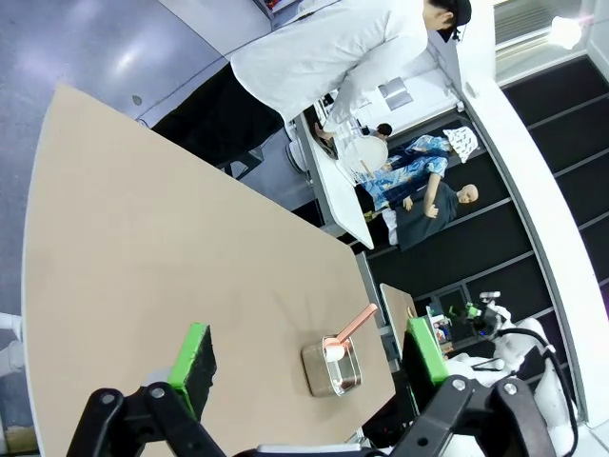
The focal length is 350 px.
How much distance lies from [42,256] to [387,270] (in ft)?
11.053

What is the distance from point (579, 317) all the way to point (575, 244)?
0.653 meters

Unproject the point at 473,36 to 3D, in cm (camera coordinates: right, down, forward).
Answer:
(155.3, -180.5, 254.0)

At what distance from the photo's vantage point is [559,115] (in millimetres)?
2607

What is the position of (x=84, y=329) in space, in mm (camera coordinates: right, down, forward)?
(-222, 97, 292)

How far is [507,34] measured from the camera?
8.948 feet

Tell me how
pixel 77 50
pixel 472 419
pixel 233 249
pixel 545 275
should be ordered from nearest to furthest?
pixel 472 419 → pixel 233 249 → pixel 77 50 → pixel 545 275

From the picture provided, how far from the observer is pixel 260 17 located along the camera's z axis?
122.60 inches

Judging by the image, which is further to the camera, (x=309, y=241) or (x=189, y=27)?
(x=189, y=27)

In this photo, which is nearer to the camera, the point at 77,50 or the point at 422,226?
the point at 77,50

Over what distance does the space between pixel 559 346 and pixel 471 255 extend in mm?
1252

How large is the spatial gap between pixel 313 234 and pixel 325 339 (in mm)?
403

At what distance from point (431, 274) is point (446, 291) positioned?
230mm

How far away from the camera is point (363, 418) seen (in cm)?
79.9

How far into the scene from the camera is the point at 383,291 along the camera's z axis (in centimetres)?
210.3

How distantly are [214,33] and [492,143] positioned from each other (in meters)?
2.954

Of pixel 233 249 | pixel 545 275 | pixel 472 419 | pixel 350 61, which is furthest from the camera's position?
pixel 545 275

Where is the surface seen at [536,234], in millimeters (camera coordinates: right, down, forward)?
(2091, 7, 2629)

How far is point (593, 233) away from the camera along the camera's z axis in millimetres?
2331

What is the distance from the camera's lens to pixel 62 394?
0.238 meters

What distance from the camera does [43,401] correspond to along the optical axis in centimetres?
21.7

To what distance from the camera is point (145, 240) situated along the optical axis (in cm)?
42.4

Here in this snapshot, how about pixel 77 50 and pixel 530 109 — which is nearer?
pixel 77 50
